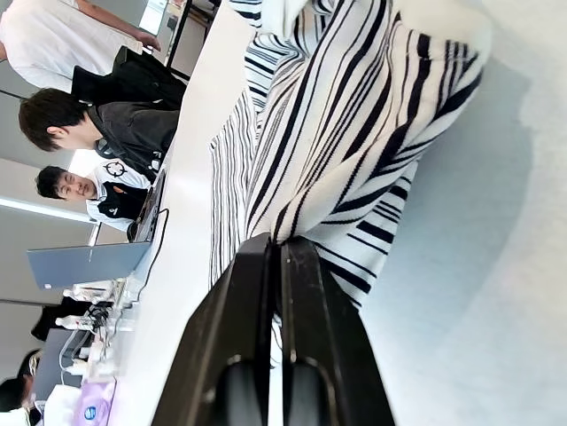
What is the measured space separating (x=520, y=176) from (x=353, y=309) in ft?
0.250

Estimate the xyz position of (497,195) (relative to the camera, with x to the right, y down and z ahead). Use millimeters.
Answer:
(72, -11, 91)

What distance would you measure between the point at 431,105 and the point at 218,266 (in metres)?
0.225

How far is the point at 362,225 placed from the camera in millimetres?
93

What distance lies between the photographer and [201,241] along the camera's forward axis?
1.146ft

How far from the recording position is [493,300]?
3.35 inches

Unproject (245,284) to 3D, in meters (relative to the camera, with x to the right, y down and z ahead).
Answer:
(-0.009, 0.014, 0.064)

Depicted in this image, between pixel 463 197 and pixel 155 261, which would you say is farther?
pixel 155 261

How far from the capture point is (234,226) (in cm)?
25.4

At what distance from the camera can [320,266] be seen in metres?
0.071

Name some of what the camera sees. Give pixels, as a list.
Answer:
- desk (177, 257)

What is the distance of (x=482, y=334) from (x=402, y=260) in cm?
3.3

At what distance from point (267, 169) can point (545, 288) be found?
5.29 inches

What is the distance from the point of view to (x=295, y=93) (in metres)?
0.170

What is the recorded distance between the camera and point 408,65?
0.102m

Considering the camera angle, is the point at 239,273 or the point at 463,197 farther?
the point at 463,197

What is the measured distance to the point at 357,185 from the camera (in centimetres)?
8.6

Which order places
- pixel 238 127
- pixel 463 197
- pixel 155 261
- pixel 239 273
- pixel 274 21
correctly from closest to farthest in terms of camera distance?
pixel 239 273, pixel 463 197, pixel 274 21, pixel 238 127, pixel 155 261
